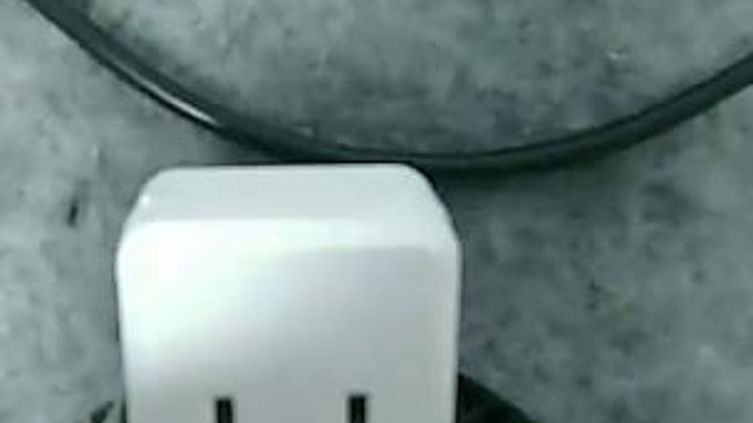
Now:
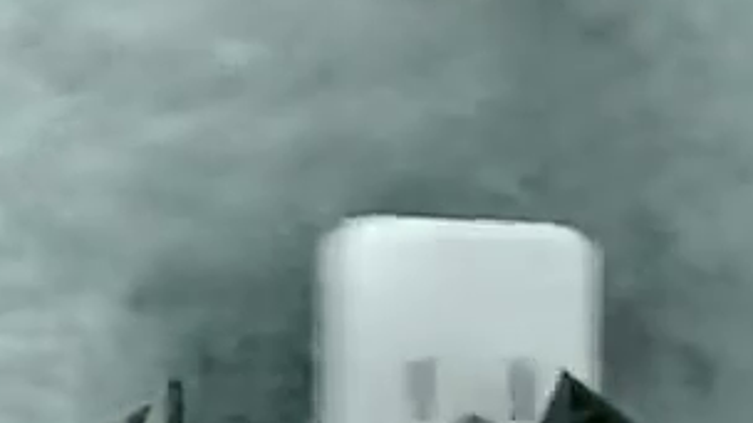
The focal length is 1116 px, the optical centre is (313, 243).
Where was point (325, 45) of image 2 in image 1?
out of view
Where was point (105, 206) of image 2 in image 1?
[22, 120]
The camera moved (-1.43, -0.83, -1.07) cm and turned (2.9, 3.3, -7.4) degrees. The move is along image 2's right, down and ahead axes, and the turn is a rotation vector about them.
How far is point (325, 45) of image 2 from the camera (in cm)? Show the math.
Match in image 1: out of view, so can't triangulate
Depth by eye ≈ 15.0 cm
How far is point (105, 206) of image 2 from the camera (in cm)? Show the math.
Match in image 1: (22, 120)
Lens distortion: small
With the camera's turn undone = (22, 120) rotated by (-2.9, -3.3, 7.4) degrees = (-31, 134)
Shift in x = -31 - 105 = -136 px
Pixels from centre = -31 - 313 = -344 px
Depth = (focal length · move right - pixels from centre · move ahead) / shift = (1116 · (-1.43) - (-344) · (-1.07)) / (-136) = (-1595.88 - 368.08) / (-136) = -1963.96 / (-136) = 14.4 cm
